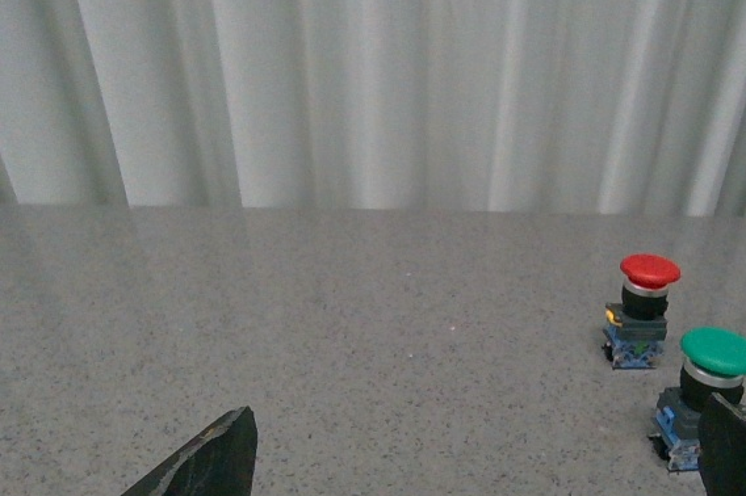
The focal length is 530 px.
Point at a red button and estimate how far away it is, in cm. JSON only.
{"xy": [646, 269], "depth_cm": 34.2}
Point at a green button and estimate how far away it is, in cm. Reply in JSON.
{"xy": [719, 351], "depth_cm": 26.7}
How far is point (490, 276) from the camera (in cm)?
50.6
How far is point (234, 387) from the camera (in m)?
0.354
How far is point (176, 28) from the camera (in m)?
0.608
